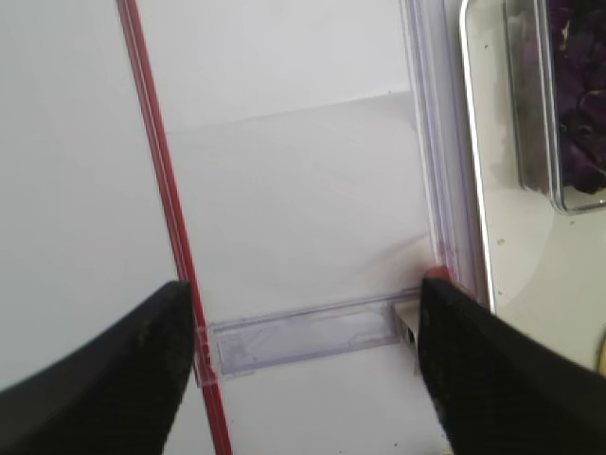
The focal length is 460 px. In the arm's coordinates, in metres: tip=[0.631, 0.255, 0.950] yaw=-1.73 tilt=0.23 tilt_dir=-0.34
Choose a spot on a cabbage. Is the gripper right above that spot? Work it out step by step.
Cabbage: at (578, 21)
Where the gripper would land: (291, 208)
Error right in the image ≈ 0.159 m
Error up in the image ≈ 0.107 m
Image right, in the arm's axes = (cos(yaw), sin(yaw)) = (cos(-1.73), sin(-1.73)) = (-0.159, -0.987)
Image up, in the arm's axes = (-sin(yaw), cos(yaw)) = (0.987, -0.159)
Move = error right × image right + error up × image up = 0.159 × (-0.159, -0.987) + 0.107 × (0.987, -0.159) = (0.080, -0.174) m
Target = tip + move = (0.631, 0.255) + (0.080, -0.174) = (0.711, 0.081) m
Distance to move = √(0.080² + (-0.174)²) = 0.192 m
Lined up (within 0.02 m)? 0.192 ≥ 0.02, so no
